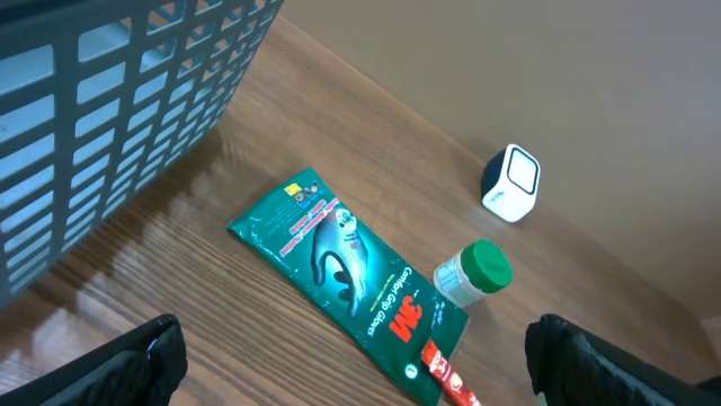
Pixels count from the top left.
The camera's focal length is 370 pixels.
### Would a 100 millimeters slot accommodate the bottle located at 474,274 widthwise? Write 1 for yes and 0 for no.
1

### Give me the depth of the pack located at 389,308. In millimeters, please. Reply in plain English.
The pack located at 389,308 has a depth from the camera of 421 millimeters.

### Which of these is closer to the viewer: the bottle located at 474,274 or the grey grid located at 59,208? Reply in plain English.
Of the two, the bottle located at 474,274 and the grey grid located at 59,208, the one nearest the camera is the grey grid.

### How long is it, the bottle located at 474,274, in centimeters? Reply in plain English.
The longest visible dimension of the bottle located at 474,274 is 9.5 centimeters.

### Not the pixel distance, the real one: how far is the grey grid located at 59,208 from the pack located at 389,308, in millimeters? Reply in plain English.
The distance from the grey grid located at 59,208 to the pack located at 389,308 is 317 millimeters.

